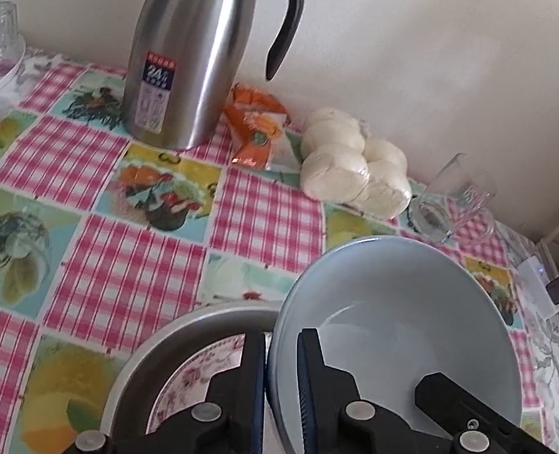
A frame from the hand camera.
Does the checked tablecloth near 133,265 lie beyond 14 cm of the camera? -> yes
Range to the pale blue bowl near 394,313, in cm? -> about 16.2 cm
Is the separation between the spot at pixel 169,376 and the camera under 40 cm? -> yes
